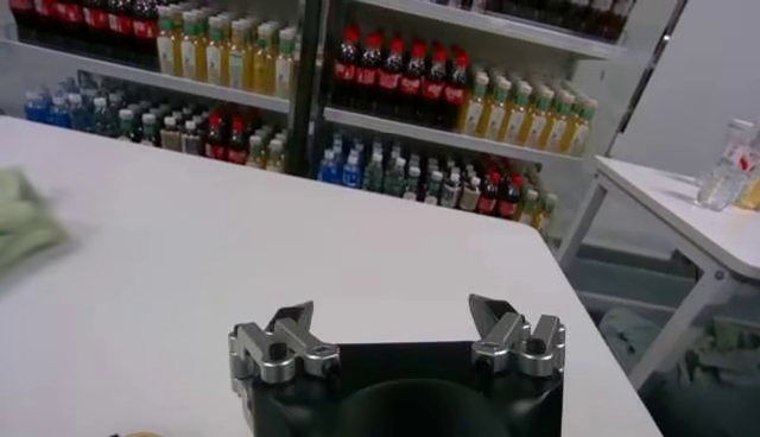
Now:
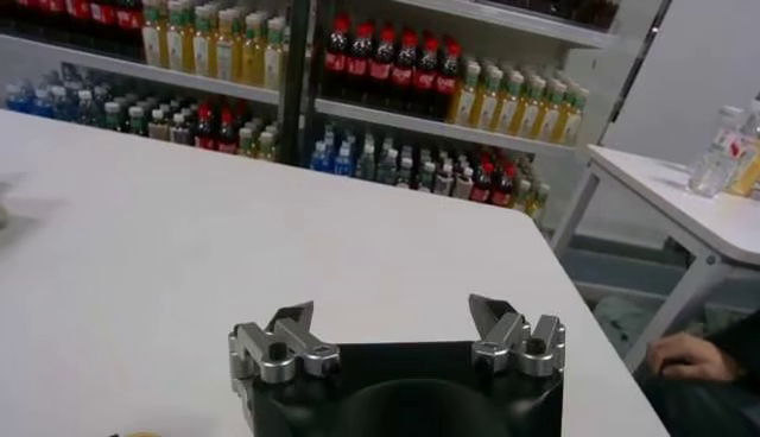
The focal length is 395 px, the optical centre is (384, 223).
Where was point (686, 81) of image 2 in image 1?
[696, 92]
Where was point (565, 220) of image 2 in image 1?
[573, 230]
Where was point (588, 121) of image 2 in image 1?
[596, 132]
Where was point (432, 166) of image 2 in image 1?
[440, 175]
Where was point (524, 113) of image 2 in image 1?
[532, 123]
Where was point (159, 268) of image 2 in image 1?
[173, 280]
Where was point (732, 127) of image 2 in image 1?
[741, 141]
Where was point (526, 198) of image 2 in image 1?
[533, 208]
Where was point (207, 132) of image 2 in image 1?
[217, 139]
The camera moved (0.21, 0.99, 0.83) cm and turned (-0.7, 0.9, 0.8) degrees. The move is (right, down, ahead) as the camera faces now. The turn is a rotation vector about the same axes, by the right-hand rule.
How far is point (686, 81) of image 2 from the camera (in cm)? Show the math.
In image 1: (696, 92)
Lens distortion: small
With the camera's turn undone = (696, 92) rotated by (0.7, -0.9, -0.8) degrees = (685, 84)
Shift in y = 84 - 81 = 3 px, too small to triangulate
Depth ≈ 170.8 cm
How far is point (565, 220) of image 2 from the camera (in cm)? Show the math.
In image 1: (573, 230)
Lens distortion: small
With the camera's turn undone = (573, 230) rotated by (0.7, -0.9, -0.8) degrees = (565, 223)
Shift in y = 223 - 220 = 3 px, too small to triangulate
Depth ≈ 125.6 cm
